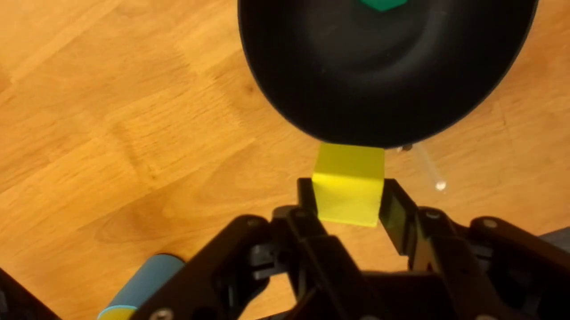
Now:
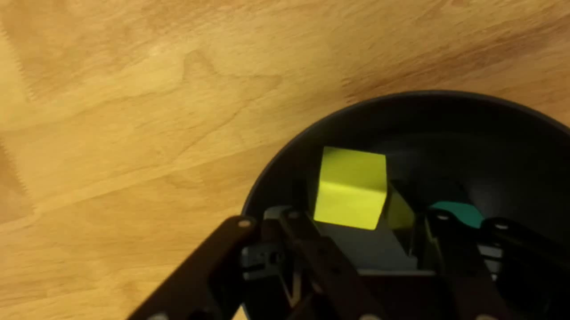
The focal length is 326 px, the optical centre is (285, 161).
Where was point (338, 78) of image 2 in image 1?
out of view
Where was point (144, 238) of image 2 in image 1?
[116, 77]
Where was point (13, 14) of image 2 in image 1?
out of view
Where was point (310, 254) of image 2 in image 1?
on the gripper
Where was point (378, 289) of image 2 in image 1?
on the gripper
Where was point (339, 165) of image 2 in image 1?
moved
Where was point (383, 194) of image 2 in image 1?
moved
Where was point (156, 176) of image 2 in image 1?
[107, 11]
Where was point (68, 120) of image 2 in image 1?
out of view
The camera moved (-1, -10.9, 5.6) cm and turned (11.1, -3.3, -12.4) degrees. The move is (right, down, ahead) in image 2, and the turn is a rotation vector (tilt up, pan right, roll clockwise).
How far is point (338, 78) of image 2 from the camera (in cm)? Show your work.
Match in image 1: out of view, so can't triangulate
Depth by eye ~ 19.6 cm
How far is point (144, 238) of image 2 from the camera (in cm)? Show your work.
Match in image 1: (116, 77)
Lens distortion: small
Without the rotation = (116, 77) rotated by (-11.1, 3.3, 12.4) degrees = (159, 113)
Disparity in y = 113 - 238 = -125 px
Pixels from centre = 113 - 161 = -48 px
Depth = (focal length * move down - pixels from centre * move ahead) / disparity = (326 * (-10.9) - (-48) * 5.6) / (-125) = (-3553.4 - (-268.8)) / (-125) = -3284.6 / (-125) = 26.3 cm
